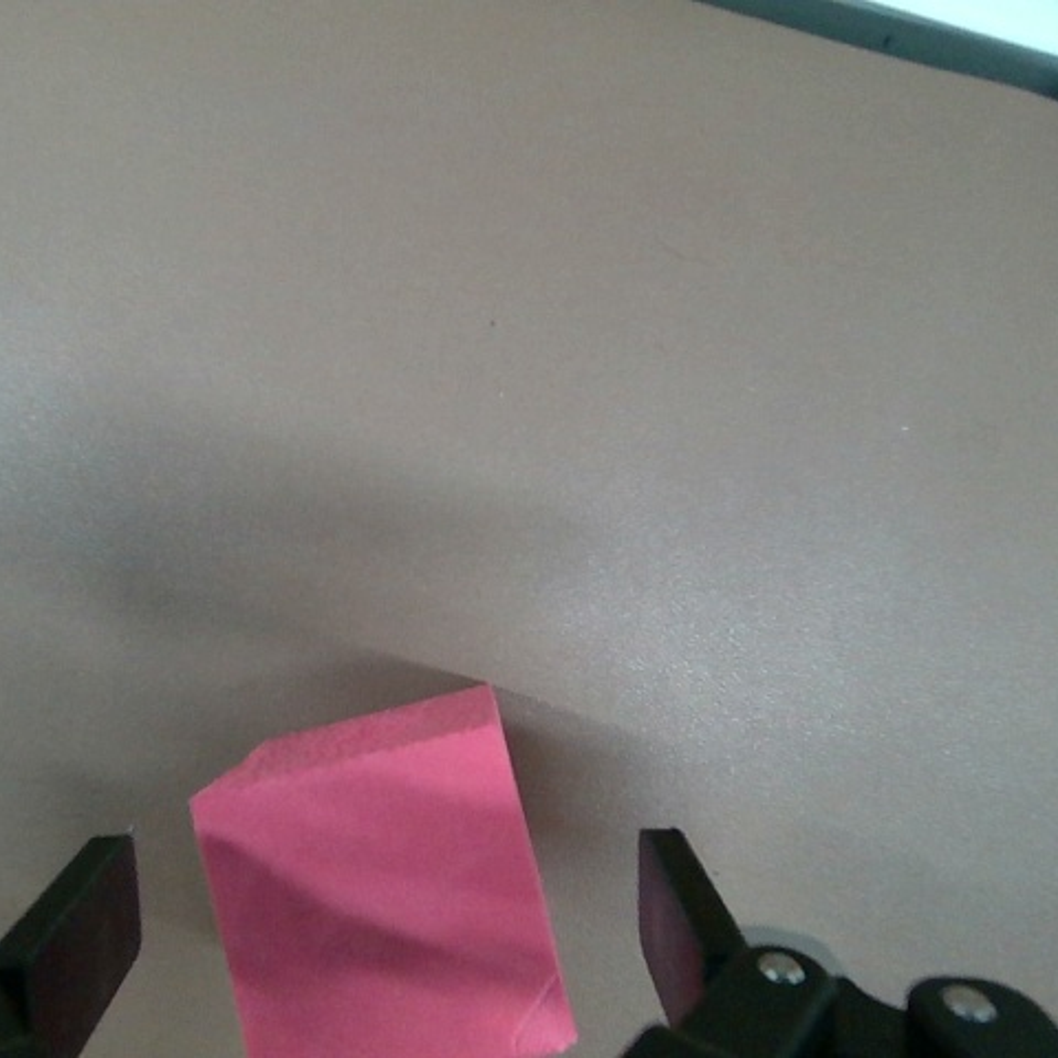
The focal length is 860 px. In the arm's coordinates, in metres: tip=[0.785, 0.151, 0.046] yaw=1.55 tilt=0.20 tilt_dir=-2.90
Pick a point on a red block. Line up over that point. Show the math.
Red block: pixel (389, 893)
Going straight down, the gripper lands at: (389, 842)
Gap right in the picture ~ 0.001 m
Gap up in the picture ~ -0.006 m
Picture right, in the arm's axes = (cos(yaw), sin(yaw)) = (cos(1.55), sin(1.55)) = (0.021, 1.000)
Picture up, in the arm's axes = (-sin(yaw), cos(yaw)) = (-1.000, 0.021)
Move = gap right * picture right + gap up * picture up = 0.001 * (0.021, 1.000) + (-0.006) * (-1.000, 0.021) = (0.006, 0.001) m
New position = tip + move = (0.785, 0.151) + (0.006, 0.001) = (0.791, 0.152) m
Distance to move = sqrt(0.006**2 + 0.001**2) = 0.006 m
Lined up before the move (within 0.02 m)? 0.006 < 0.02, so yes
